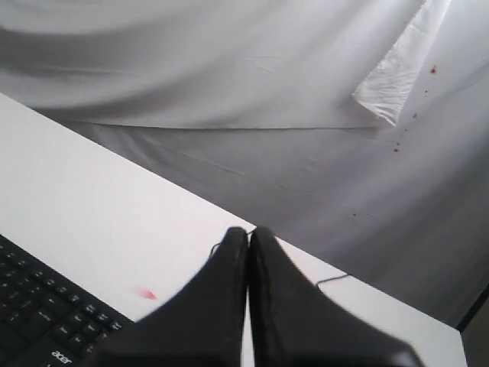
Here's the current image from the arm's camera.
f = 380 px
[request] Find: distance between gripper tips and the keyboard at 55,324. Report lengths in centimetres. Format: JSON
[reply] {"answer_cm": 37.9}
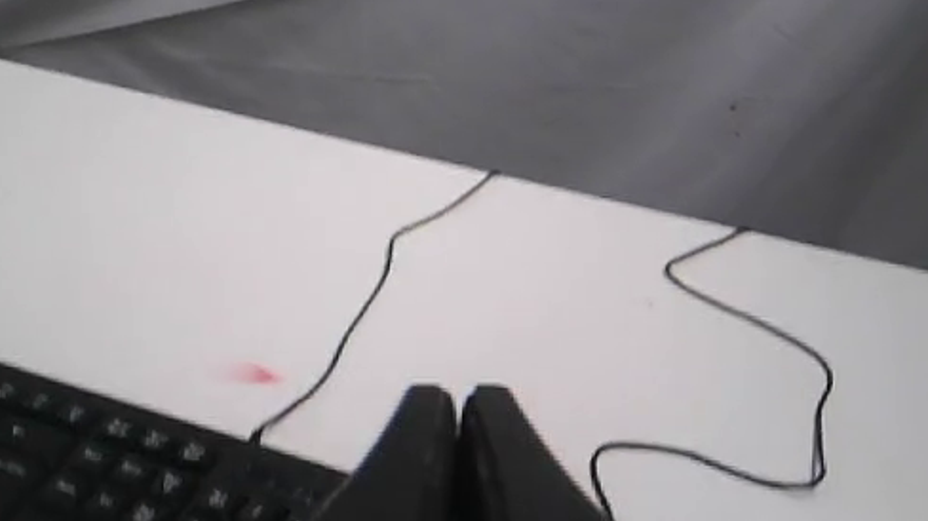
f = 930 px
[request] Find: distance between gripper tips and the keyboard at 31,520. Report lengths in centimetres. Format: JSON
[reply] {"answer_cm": 33.3}
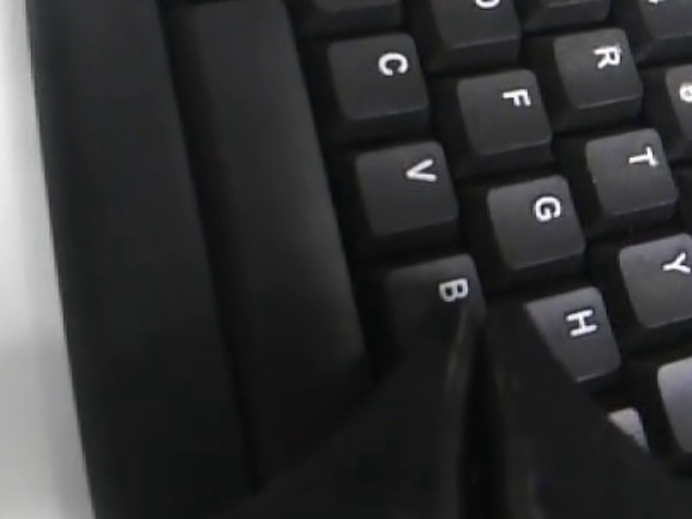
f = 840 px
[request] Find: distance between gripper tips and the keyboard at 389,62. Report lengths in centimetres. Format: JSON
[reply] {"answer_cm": 5.6}
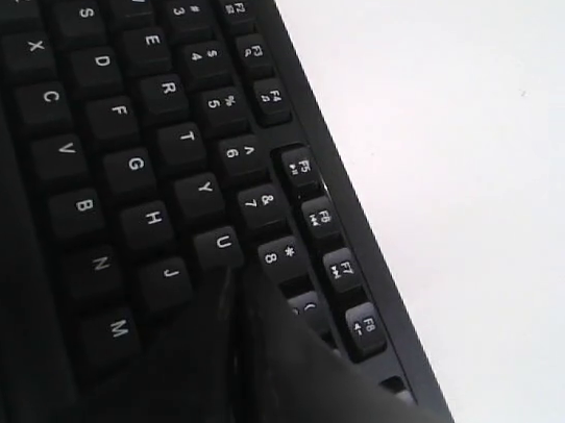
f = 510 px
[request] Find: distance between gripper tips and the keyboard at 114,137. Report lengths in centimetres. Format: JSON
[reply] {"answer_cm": 7.8}
